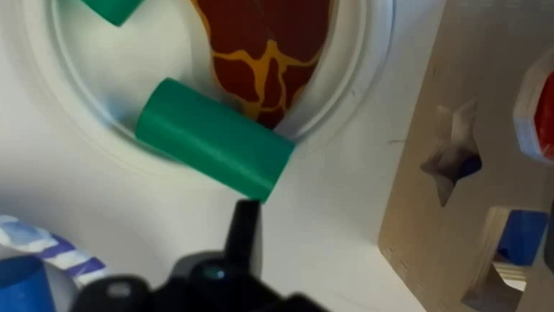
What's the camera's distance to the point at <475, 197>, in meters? 0.196 m
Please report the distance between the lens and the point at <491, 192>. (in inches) 7.4 in
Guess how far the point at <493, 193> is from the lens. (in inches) 7.3 in
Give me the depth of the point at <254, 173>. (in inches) 8.2 in
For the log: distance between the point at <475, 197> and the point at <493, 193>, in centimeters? 1.1 cm
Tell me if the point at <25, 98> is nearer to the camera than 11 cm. no
